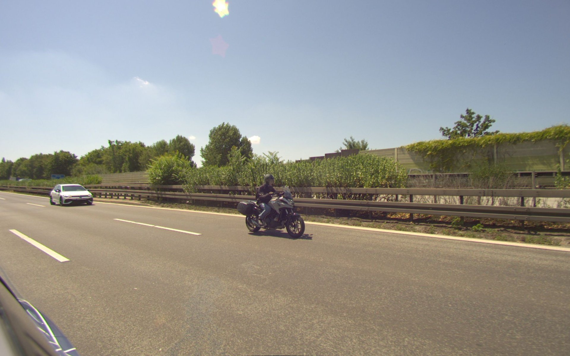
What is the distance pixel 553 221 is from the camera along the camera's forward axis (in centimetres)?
669

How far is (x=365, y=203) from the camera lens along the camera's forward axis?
10.1 meters

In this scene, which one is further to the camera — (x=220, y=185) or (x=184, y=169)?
(x=184, y=169)

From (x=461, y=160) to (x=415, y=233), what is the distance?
21276mm

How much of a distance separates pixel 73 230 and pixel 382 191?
1025 centimetres

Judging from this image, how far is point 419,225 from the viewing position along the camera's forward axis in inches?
348

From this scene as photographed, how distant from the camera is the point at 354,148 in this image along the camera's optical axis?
3431 centimetres

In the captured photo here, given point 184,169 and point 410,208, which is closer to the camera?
point 410,208

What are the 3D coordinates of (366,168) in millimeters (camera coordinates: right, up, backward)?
(3033, 281, -10433)

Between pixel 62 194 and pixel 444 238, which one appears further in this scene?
pixel 62 194

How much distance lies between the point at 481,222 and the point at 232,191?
9956 millimetres

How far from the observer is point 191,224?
11.0 metres

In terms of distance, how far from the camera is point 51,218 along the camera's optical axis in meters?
13.6

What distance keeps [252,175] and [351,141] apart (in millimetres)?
22971

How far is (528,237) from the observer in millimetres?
7010

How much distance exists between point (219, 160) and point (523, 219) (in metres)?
53.8

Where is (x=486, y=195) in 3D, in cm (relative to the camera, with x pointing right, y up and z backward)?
(550, -48, -792)

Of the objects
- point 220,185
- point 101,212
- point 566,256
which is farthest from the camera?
point 101,212

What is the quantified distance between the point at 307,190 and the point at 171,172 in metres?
11.5

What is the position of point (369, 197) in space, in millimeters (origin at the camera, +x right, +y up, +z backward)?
(2986, -676, -9959)

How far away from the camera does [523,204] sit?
7.38m

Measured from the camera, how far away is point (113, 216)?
47.3 feet

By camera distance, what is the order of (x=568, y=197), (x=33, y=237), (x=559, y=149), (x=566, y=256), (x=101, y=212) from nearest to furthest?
(x=566, y=256), (x=568, y=197), (x=33, y=237), (x=101, y=212), (x=559, y=149)
